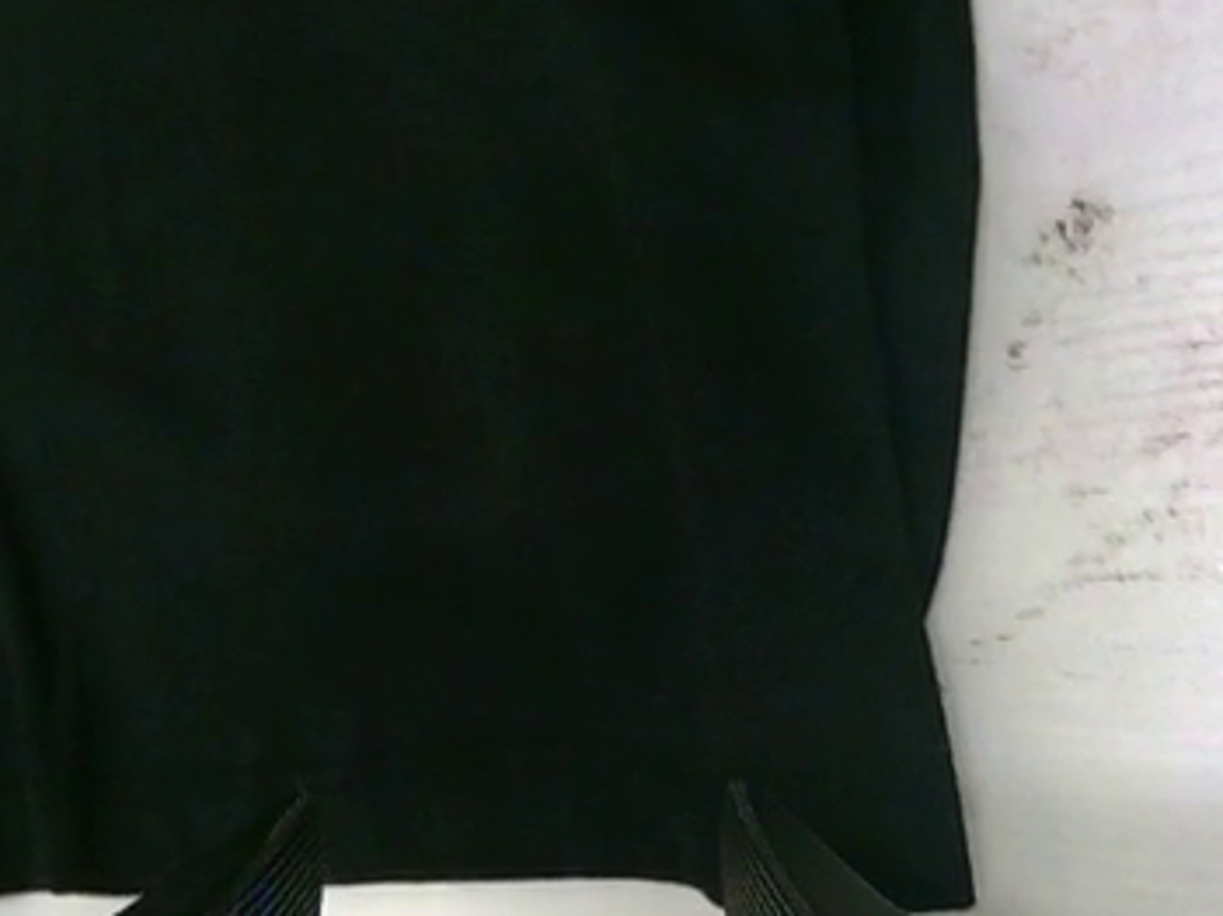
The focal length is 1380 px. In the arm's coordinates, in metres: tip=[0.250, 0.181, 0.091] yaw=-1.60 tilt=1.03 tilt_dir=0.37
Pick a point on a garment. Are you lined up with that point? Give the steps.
Garment: at (304, 290)
Where the gripper would land if lowered straight down: (793, 779)
Offset right in the image: about -0.092 m
Offset up in the image: about 0.089 m
Image right, in the arm's axes = (cos(yaw), sin(yaw)) = (cos(-1.60), sin(-1.60)) = (-0.029, -1.000)
Image up, in the arm's axes = (-sin(yaw), cos(yaw)) = (1.000, -0.029)
Move = offset right * image right + offset up * image up = -0.092 * (-0.029, -1.000) + 0.089 * (1.000, -0.029) = (0.092, 0.089) m
New position = tip + move = (0.250, 0.181) + (0.092, 0.089) = (0.342, 0.270) m
Distance to move = sqrt(0.092^2 + 0.089^2) = 0.128 m
Lined up (within 0.02 m)? 0.128 >= 0.02, so no
